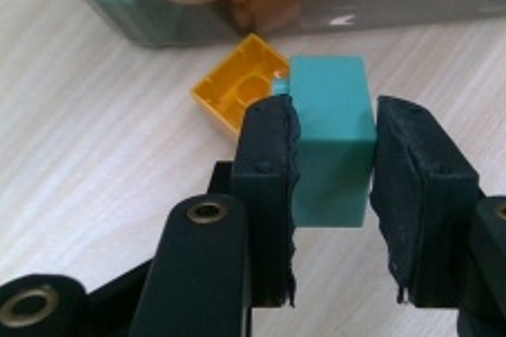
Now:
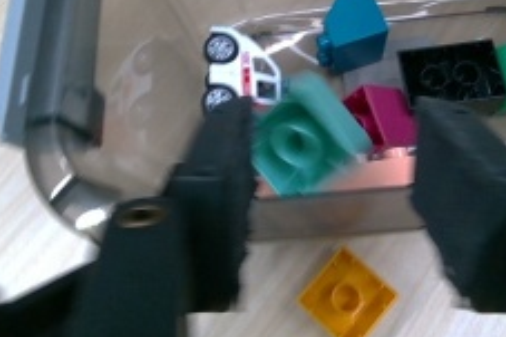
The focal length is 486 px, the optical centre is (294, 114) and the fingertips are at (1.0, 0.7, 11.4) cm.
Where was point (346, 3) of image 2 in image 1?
out of view
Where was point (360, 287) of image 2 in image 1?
[270, 78]
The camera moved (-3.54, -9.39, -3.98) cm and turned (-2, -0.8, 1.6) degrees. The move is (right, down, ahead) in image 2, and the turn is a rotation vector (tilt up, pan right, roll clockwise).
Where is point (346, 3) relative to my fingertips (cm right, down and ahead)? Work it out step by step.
In image 1: out of view, so can't triangulate
Depth by eye ≈ 24.4 cm
Right of the camera = (x - centre x) · depth / focal length = (346 - 294) · 24.4 / 486 = 2.6 cm
Down from the camera = (y - centre y) · depth / focal length = (3 - 114) · 24.4 / 486 = -5.6 cm
From the fingertips = (right, down, depth) - fingertips = (2.6, -5.6, 24.4) - (1.0, 0.7, 11.4) = (1.6, -6.3, 13.0) cm
Between the fingers? no
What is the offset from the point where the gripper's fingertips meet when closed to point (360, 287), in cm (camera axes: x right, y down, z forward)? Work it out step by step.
In image 1: (270, 78)
Lens distortion: small
Corrected for the turn = (270, 78) rotated by (2, 0.8, -1.6) degrees = (275, 62)
Disparity in y = 62 - 287 = -225 px
Pixels from centre = 62 - 114 = -52 px
Depth = (focal length · move down - pixels from centre · move ahead) / disparity = (486 · (-9.39) - (-52) · (-3.98)) / (-225) = (-4563.54 - 206.96) / (-225) = -4770.5 / (-225) = 21.2 cm
Right of the camera = (x - centre x) · depth / focal length = (360 - 294) · 21.2 / 486 = 2.9 cm
Down from the camera = (y - centre y) · depth / focal length = (287 - 114) · 21.2 / 486 = 7.5 cm
From the fingertips = (right, down, depth) - fingertips = (2.9, 7.5, 21.2) - (1.0, 0.7, 11.4) = (1.9, 6.8, 9.8) cm
Between the fingers? no
